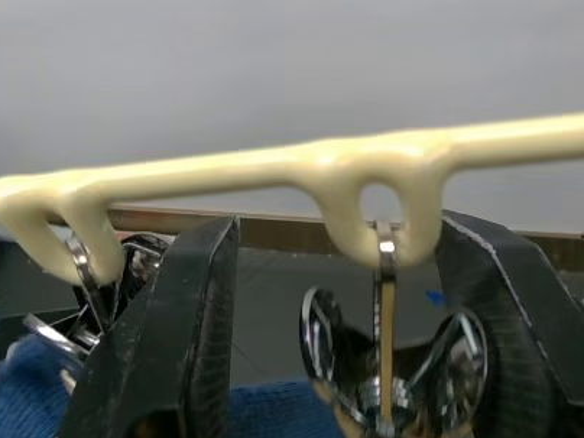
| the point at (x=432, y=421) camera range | 0.081 metres. |
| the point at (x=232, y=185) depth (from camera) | 0.083 metres. |
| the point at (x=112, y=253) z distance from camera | 0.091 metres. |
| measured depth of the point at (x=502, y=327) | 0.075 metres. |
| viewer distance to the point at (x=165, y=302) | 0.072 metres. |
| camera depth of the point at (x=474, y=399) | 0.078 metres. |
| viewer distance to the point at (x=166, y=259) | 0.078 metres. |
